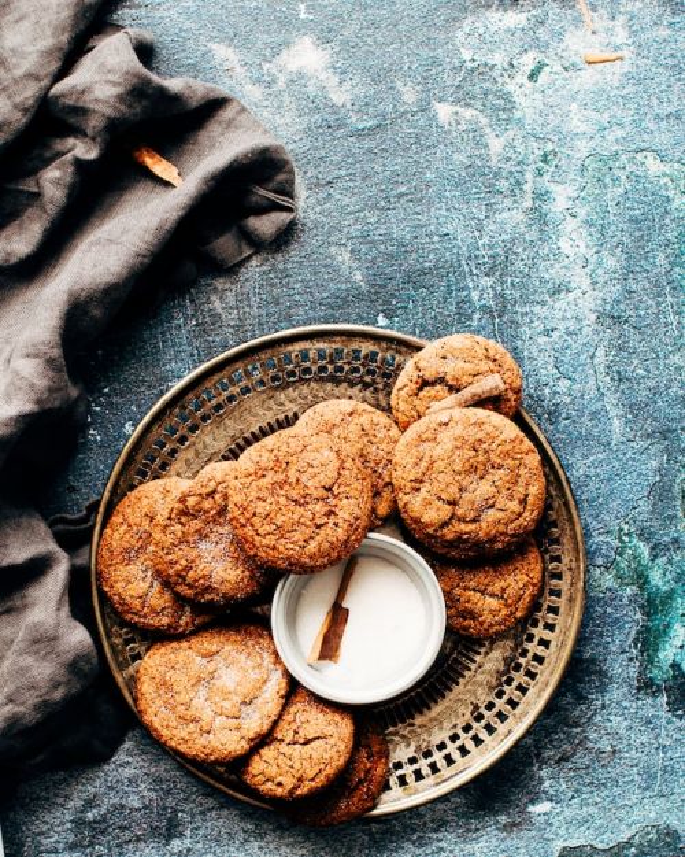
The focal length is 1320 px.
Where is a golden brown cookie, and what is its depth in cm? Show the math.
Pixel: (213, 691)
Edge pixels: (140, 715), (285, 669)
Size in pixels = √((285 - 140)² + (715 - 669)²) = 152 px
Real size ≈ 7.8 cm
Distance from the camera = focal length × real size / size in pixels = 1320 × 7.8 / 152 = 67.7 cm
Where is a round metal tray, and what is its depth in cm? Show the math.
Pixel: (462, 671)
Edge pixels: (199, 370), (524, 732)
Size in pixels = √((524 - 199)² + (732 - 370)²) = 486 px
Real size ≈ 26.1 cm
Distance from the camera = focal length × real size / size in pixels = 1320 × 26.1 / 486 = 70.9 cm
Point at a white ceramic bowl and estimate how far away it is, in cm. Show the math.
Pixel: (329, 679)
Edge pixels: (287, 665), (440, 588)
Size in pixels = √((440 - 287)² + (665 - 588)²) = 171 px
Real size ≈ 8.8 cm
Distance from the camera = focal length × real size / size in pixels = 1320 × 8.8 / 171 = 67.9 cm
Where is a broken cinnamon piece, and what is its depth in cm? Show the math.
Pixel: (333, 621)
Edge pixels: (321, 660), (354, 557)
Size in pixels = √((354 - 321)² + (660 - 557)²) = 108 px
Real size ≈ 5.6 cm
Distance from the camera = focal length × real size / size in pixels = 1320 × 5.6 / 108 = 68.4 cm
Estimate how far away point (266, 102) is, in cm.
76.4
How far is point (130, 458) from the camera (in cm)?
70.1
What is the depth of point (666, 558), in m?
0.75
